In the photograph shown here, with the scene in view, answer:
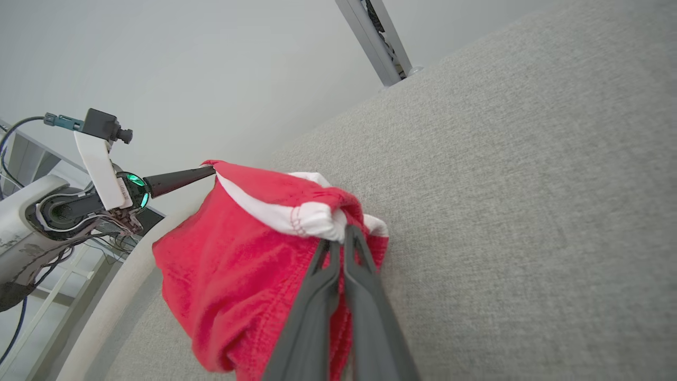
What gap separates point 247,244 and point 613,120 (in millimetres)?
188

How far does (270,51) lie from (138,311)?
499 millimetres

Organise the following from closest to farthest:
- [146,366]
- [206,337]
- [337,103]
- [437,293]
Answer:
[437,293] → [206,337] → [146,366] → [337,103]

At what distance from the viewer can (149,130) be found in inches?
27.10

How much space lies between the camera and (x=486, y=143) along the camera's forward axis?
14.8cm

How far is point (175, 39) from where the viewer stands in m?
0.515

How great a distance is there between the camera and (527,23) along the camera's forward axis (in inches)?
8.08

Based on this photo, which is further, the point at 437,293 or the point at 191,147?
the point at 191,147

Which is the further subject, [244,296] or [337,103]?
[337,103]

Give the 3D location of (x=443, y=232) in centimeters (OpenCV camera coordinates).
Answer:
(5.3, 1.1, 13.1)

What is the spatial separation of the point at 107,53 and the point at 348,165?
2.230 ft

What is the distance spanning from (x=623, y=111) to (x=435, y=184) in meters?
0.089

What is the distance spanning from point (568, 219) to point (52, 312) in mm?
2719

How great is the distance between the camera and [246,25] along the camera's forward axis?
19.08 inches

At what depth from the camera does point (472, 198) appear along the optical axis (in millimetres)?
132

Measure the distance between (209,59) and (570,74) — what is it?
615 millimetres

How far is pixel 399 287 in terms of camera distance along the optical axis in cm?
12.8

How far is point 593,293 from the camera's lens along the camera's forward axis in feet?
0.279

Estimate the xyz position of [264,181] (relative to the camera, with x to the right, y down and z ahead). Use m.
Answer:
(-0.036, -0.014, 0.127)

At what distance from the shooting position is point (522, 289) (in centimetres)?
9.8

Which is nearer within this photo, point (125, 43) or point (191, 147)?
point (125, 43)

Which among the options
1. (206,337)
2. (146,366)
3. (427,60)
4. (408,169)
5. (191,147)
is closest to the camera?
(206,337)

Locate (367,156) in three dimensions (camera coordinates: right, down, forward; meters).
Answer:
(0.023, -0.044, 0.211)
